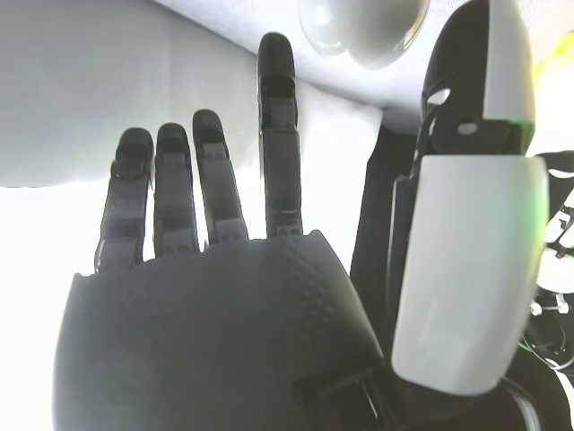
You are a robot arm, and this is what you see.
The point at (343, 101) appears at a camera distance of 0.388 metres.
